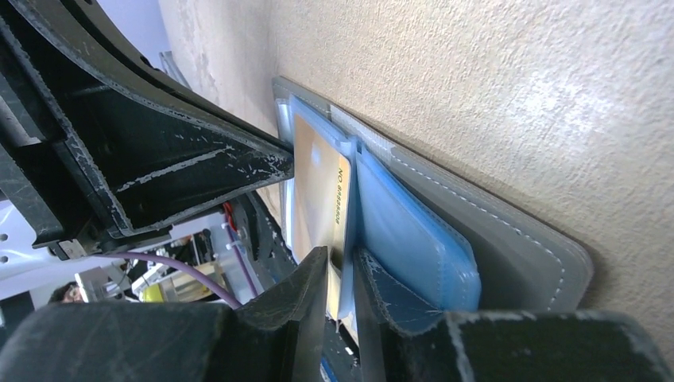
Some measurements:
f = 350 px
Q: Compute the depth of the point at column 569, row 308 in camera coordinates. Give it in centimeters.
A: Around 7 centimeters.
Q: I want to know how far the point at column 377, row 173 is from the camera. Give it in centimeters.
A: That's 12 centimeters.
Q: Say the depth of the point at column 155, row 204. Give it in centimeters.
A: 16 centimeters, roughly.
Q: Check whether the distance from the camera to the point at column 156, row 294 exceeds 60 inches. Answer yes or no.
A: No
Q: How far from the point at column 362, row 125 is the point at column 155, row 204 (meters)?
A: Somewhere around 0.10 meters.
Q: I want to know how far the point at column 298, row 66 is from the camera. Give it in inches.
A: It's about 6 inches away.
